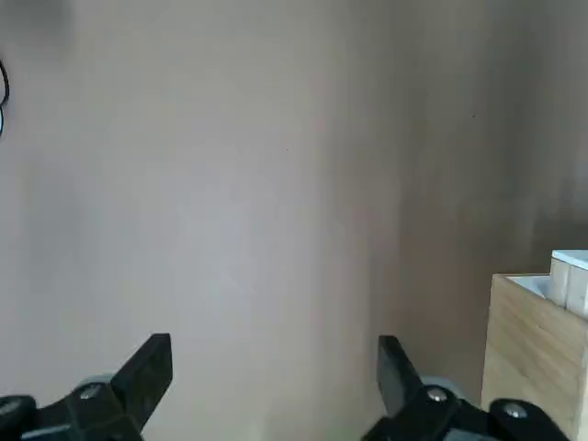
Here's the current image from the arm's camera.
The surface at (553, 30) appears at a camera distance of 21.1 inches.
The picture puts the surface at (252, 209) at a depth of 23.0 inches.
The range from the camera to the surface at (81, 114) is 21.9 inches.
The picture puts the surface at (418, 35) at a depth of 21.1 inches.
The depth at the surface at (484, 254) is 23.7 inches.
The distance from the camera to the surface at (181, 197) is 22.8 inches.
A string stretched from the surface at (252, 209) to the surface at (81, 114) would measure 12.1 inches.
The estimated depth of the surface at (175, 93) from the camera is 21.7 inches.
